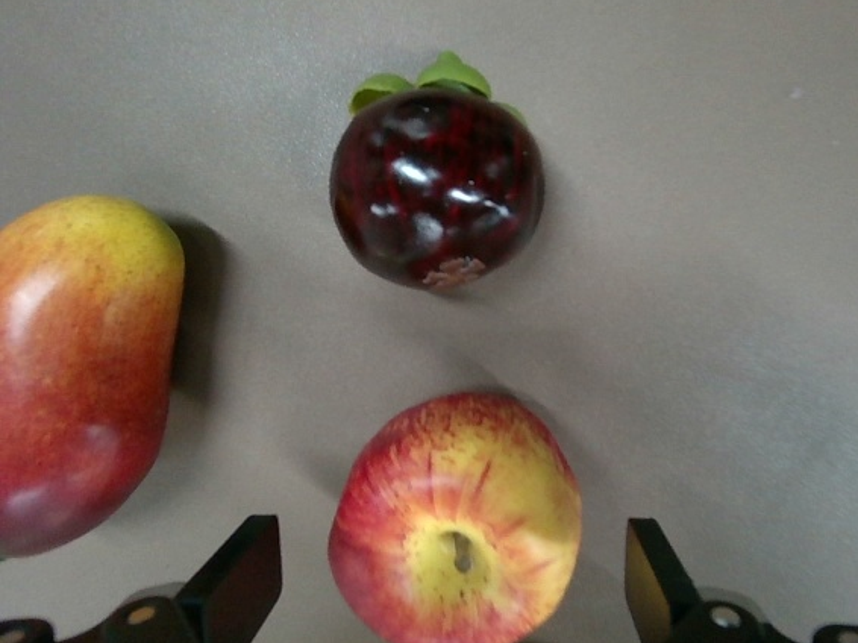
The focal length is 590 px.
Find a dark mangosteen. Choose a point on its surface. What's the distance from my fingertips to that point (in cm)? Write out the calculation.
Where the fingertips would meet: pixel (453, 550), depth ~ 16.4 cm
Dark mangosteen: pixel (437, 185), depth ~ 14.9 cm
Ahead = object depth - fingertip depth = 14.9 - 16.4 = -1.5 cm
Right of the fingertips ~ -0.3 cm
Down from the fingertips ~ -9.8 cm
Straight-line distance = sqrt(ahead**2 + right**2 + down**2) = sqrt((-1.5)**2 + (-0.3)**2 + (-9.8)**2) = 9.9 cm
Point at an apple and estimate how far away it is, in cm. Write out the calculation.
Position in the image: (454, 526)
Edge pixels: (346, 484), (573, 567)
Span in the image = sqrt((573 - 346)**2 + (567 - 484)**2) = 242 px
Physical span ~ 6.6 cm
Depth = focal length * physical span / span in the image = 590 * 6.6 / 242 = 16.1 cm
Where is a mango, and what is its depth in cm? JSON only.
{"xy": [76, 364], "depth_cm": 16.3}
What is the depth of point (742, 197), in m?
0.196
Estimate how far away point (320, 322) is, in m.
0.209
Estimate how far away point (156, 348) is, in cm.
18.1
